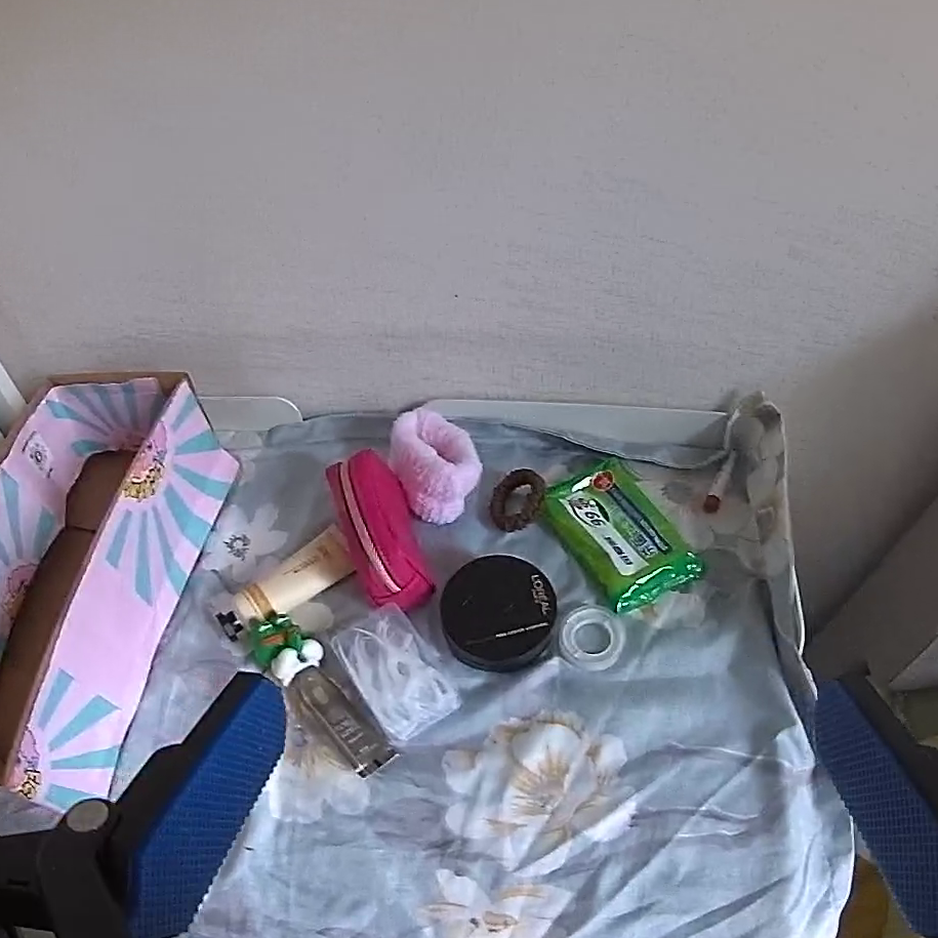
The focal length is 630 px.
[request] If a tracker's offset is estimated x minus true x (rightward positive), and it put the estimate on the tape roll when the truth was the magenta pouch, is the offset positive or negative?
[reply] Positive.
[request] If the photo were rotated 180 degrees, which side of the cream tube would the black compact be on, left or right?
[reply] Left.
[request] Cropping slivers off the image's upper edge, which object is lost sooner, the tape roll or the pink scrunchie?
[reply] The pink scrunchie.
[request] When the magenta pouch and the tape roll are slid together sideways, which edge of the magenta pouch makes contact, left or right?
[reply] Right.
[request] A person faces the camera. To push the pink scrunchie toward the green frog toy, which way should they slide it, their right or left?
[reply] Right.
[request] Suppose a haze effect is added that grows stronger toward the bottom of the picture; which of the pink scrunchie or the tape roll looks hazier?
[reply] The tape roll.
